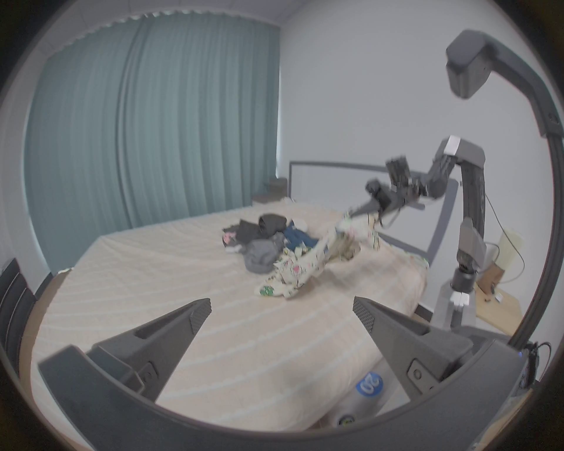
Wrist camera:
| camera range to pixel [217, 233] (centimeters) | 93 |
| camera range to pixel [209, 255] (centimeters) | 70 |
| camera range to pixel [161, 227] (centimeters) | 102 |
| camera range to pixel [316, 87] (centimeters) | 106 |
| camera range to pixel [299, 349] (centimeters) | 32 |
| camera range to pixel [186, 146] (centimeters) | 122 |
